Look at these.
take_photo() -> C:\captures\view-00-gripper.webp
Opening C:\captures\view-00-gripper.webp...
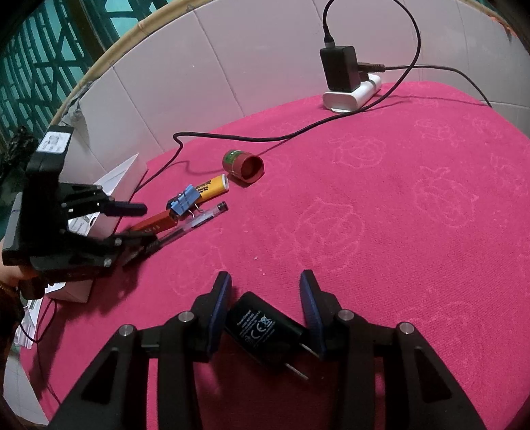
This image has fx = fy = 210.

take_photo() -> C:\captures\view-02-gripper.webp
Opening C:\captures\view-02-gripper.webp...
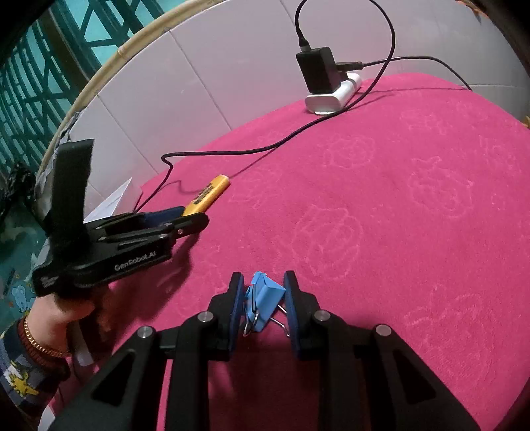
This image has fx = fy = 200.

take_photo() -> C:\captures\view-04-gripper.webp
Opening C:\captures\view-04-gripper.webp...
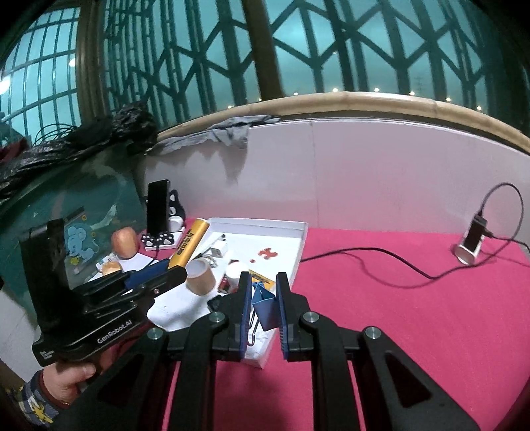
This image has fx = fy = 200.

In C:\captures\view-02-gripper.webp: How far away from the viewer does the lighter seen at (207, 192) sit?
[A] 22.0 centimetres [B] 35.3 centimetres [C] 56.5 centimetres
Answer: [A] 22.0 centimetres
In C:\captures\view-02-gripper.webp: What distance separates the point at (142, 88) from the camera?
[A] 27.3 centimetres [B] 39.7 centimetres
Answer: [A] 27.3 centimetres
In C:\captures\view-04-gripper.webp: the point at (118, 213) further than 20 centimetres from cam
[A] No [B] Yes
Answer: [B] Yes
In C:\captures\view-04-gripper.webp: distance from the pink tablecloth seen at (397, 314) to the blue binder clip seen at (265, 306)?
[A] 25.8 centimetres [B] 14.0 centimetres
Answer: [A] 25.8 centimetres
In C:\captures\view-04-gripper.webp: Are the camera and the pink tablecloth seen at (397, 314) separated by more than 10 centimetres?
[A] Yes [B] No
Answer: [A] Yes
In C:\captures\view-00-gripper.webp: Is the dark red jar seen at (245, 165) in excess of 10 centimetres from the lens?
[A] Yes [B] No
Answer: [A] Yes
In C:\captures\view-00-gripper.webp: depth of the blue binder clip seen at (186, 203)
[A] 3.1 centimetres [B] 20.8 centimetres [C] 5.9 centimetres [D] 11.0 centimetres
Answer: [B] 20.8 centimetres
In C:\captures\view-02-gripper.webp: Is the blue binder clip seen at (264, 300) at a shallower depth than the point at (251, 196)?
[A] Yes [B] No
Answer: [A] Yes
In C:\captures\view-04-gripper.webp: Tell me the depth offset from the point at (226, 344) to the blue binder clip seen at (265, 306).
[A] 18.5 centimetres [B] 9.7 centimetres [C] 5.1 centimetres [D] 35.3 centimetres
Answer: [C] 5.1 centimetres
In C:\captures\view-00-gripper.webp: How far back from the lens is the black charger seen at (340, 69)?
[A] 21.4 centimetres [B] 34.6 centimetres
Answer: [A] 21.4 centimetres
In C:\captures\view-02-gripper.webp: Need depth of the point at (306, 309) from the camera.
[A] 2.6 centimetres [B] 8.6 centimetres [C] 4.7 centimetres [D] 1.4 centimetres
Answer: [B] 8.6 centimetres
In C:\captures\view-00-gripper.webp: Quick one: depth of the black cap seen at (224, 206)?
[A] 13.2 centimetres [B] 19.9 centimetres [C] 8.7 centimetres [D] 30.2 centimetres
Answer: [B] 19.9 centimetres
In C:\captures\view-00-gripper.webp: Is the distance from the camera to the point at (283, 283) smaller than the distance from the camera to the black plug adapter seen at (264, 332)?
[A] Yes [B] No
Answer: [B] No
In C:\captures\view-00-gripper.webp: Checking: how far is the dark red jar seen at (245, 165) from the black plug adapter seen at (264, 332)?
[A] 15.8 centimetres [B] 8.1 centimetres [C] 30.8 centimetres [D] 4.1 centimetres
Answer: [A] 15.8 centimetres
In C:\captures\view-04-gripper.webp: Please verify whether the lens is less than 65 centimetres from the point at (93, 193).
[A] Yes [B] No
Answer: [A] Yes
